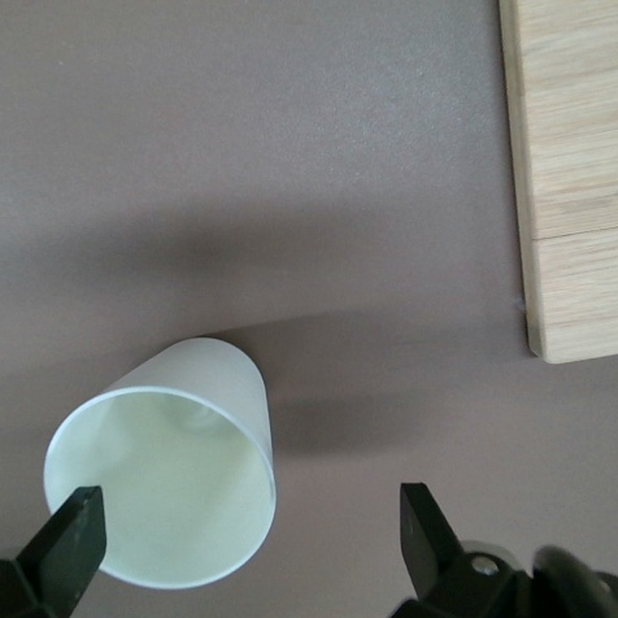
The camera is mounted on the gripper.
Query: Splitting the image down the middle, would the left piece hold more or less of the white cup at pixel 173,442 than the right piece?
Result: more
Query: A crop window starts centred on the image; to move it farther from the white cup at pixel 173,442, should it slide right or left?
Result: right
